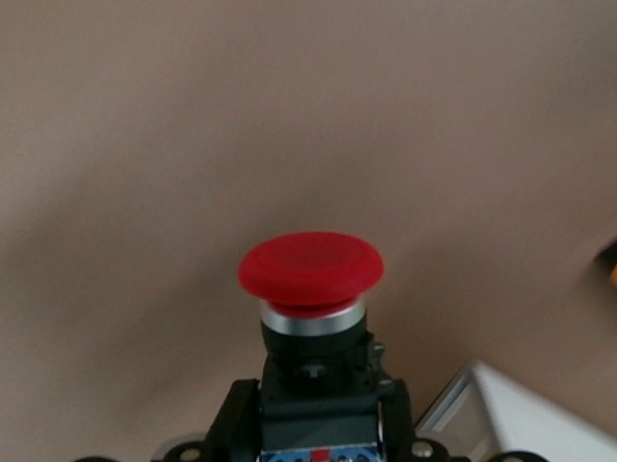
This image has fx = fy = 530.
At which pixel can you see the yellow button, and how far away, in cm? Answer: not in this picture
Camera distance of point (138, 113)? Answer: 41.6 cm
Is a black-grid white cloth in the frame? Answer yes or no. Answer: no
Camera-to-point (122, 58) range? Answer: 40.3 cm
